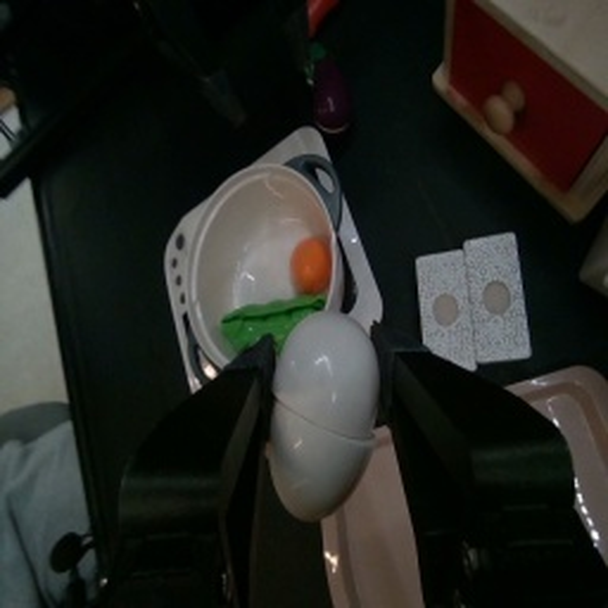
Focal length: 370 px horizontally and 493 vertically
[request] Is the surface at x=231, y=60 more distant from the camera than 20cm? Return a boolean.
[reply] True
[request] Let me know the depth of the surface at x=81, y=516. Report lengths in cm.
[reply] 36.3cm.
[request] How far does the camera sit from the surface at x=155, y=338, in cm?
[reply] 36.9cm.
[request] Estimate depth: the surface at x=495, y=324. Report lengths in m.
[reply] 0.267m.
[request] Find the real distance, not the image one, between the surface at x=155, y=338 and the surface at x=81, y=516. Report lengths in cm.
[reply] 14.9cm.
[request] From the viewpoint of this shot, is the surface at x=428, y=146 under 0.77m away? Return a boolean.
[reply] True
